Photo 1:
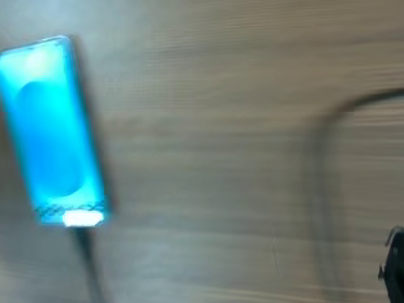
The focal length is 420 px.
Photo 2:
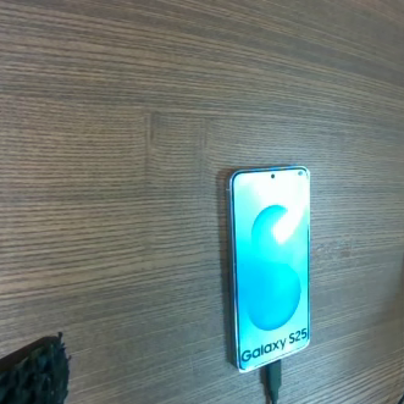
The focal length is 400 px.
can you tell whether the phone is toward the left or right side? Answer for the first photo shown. Left.
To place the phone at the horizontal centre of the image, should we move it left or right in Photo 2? Left.
